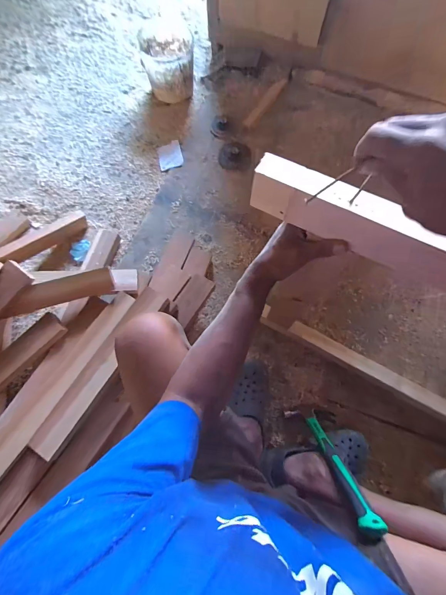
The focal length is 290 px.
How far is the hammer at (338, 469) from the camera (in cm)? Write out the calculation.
Edge pixels: (296, 411), (379, 539)
Physical size across the line of sight ≈ 32.8 cm
Size in pixels = √((379 − 296)² + (539 − 411)²) = 153 px
Depth = focal length × physical size / size in pixels = 290 × 32.8 / 153 = 62.2 cm
